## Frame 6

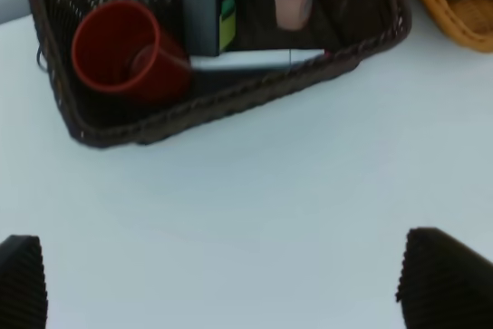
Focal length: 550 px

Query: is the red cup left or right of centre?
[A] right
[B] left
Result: [B] left
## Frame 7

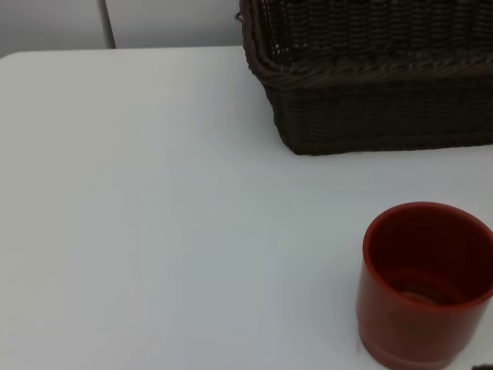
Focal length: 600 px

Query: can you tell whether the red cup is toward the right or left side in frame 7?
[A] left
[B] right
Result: [B] right
